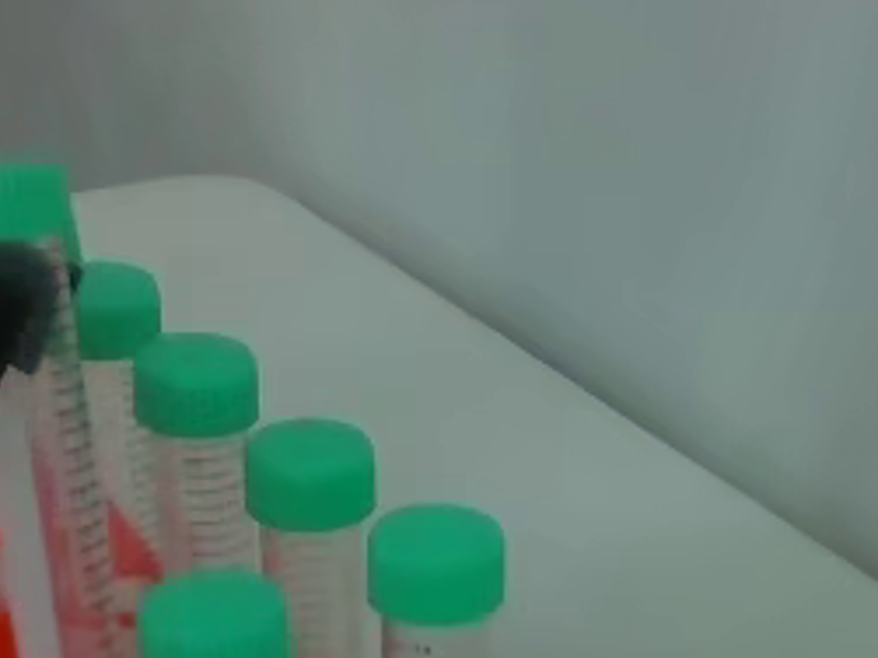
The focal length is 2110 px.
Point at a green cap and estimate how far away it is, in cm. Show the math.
Pixel: (435, 554)
Edges: (369, 565), (505, 565)
Size in the image = 505 - 369 = 136 px
True size ~ 2.0 cm
Distance from the camera = focal length * true size / size in the image = 2110 * 2.0 / 136 = 31.0 cm
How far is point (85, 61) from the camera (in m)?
0.830
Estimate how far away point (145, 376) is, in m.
0.351
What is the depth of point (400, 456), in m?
0.570
